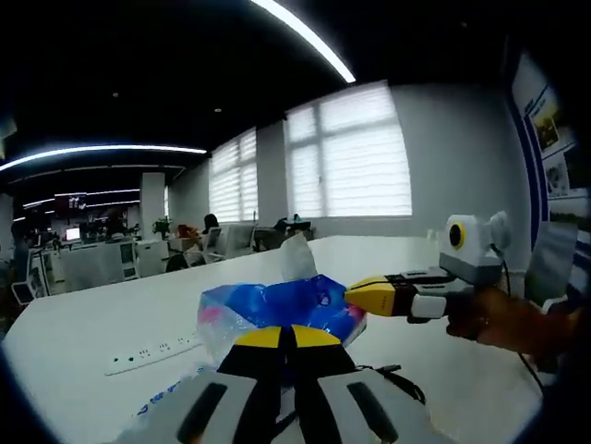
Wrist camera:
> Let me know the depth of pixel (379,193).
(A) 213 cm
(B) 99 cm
(A) 213 cm
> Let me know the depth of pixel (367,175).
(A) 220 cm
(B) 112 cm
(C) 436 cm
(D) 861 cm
(A) 220 cm
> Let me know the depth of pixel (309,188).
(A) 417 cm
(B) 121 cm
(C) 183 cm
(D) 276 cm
(D) 276 cm
